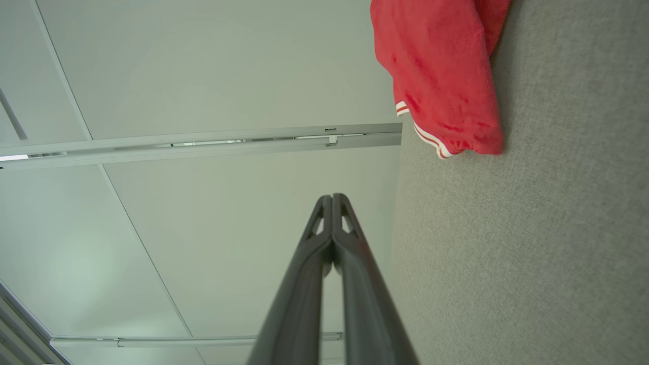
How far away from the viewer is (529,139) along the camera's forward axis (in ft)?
0.45

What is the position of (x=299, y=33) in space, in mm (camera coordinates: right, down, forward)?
(-52, -311, 518)

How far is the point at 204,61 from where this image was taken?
0.52 m

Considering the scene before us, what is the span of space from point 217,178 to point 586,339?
2.195ft

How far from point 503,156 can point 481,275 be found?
9.1cm

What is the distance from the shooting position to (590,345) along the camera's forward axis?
0.11 metres

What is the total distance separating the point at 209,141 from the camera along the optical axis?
596mm

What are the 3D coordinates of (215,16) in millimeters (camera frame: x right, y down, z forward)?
(-220, -334, 494)

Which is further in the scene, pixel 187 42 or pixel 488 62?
pixel 187 42

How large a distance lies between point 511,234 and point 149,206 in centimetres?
77.5

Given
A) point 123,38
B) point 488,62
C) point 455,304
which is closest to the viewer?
point 488,62

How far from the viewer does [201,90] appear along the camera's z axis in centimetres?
54.1

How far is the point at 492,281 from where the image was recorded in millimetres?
174

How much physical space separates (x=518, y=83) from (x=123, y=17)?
26.62 inches

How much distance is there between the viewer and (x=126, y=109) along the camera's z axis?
0.55m

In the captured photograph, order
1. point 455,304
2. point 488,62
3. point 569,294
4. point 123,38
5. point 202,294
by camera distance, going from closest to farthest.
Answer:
point 569,294 < point 488,62 < point 455,304 < point 123,38 < point 202,294

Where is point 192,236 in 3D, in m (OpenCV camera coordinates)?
(-0.380, 0.161, 0.715)

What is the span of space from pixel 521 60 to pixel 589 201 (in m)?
0.08

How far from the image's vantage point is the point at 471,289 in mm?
198

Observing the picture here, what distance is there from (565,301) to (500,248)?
0.147 ft

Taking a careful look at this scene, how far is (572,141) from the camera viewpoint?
0.11 meters

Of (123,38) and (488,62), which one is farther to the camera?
(123,38)
